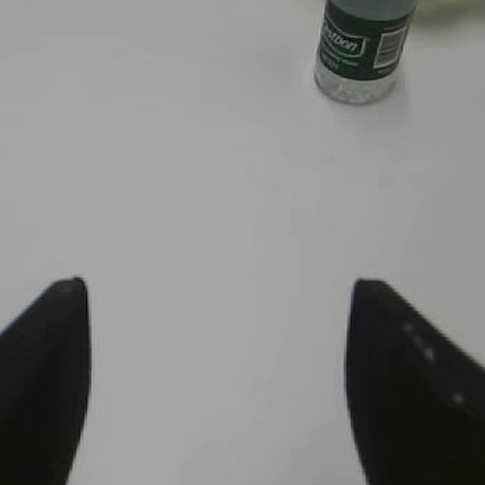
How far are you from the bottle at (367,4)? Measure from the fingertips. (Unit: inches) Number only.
13.8
